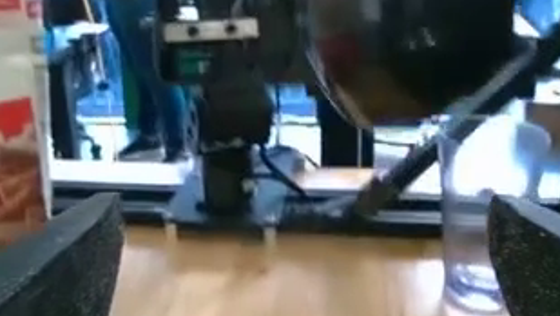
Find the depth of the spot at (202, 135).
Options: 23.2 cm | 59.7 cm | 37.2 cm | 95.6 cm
59.7 cm
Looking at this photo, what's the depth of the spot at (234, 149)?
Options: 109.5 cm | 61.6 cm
61.6 cm
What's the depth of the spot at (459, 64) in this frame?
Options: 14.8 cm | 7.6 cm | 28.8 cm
28.8 cm
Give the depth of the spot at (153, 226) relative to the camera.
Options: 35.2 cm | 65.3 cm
65.3 cm
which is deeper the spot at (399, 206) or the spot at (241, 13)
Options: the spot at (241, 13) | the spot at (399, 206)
the spot at (399, 206)
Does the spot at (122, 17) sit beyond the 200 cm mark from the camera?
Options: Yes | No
Yes
